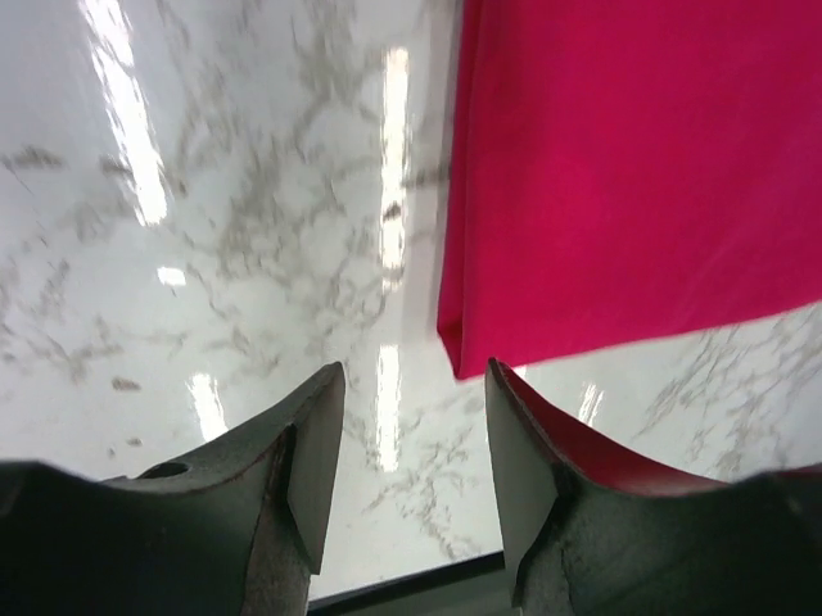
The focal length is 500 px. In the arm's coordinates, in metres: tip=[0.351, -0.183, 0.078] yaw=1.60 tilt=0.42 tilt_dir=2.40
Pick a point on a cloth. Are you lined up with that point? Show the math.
Cloth: at (635, 199)
Going straight down, the gripper lands at: (365, 270)
Offset right in the picture: about 0.115 m
Offset up in the picture: about 0.020 m
Picture right, in the arm's axes = (cos(yaw), sin(yaw)) = (cos(1.60), sin(1.60)) = (-0.029, 1.000)
Picture up, in the arm's axes = (-sin(yaw), cos(yaw)) = (-1.000, -0.029)
Move = offset right * picture right + offset up * picture up = 0.115 * (-0.029, 1.000) + 0.020 * (-1.000, -0.029) = (-0.023, 0.114) m
New position = tip + move = (0.351, -0.183) + (-0.023, 0.114) = (0.328, -0.069) m
Length of the move = sqrt((-0.023)^2 + 0.114^2) = 0.116 m
Lined up (within 0.02 m)? 0.116 >= 0.02, so no
